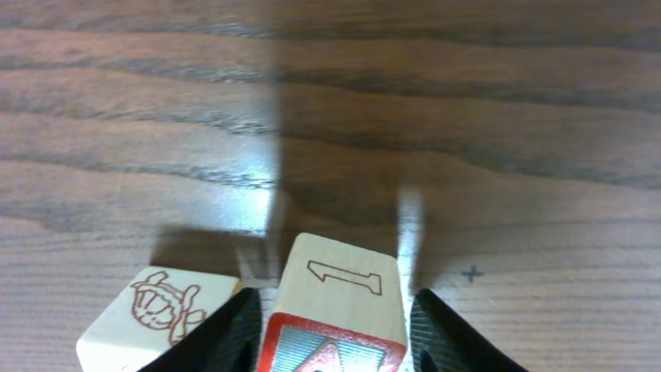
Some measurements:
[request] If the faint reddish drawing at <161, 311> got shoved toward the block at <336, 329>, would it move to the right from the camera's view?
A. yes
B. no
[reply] A. yes
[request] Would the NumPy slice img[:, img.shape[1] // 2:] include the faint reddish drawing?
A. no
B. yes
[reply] A. no
